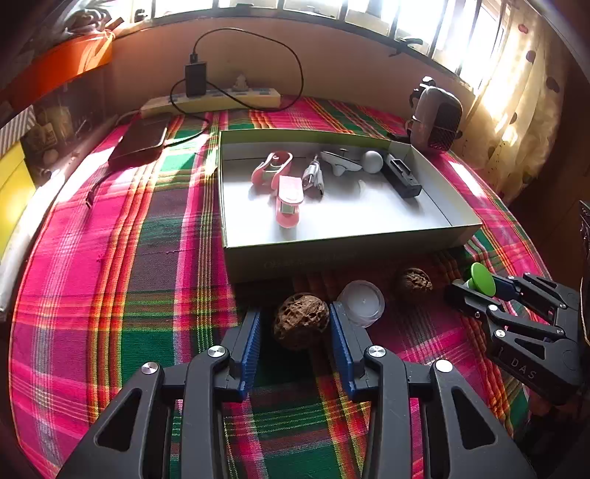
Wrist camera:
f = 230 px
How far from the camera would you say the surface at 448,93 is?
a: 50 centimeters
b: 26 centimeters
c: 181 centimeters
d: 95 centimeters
b
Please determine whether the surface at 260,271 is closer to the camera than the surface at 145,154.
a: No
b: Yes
b
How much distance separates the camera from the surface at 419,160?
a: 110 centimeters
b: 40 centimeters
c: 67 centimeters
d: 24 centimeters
d
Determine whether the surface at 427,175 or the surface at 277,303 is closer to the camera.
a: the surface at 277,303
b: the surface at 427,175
a
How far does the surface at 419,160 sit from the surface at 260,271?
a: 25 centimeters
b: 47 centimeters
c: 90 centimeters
a
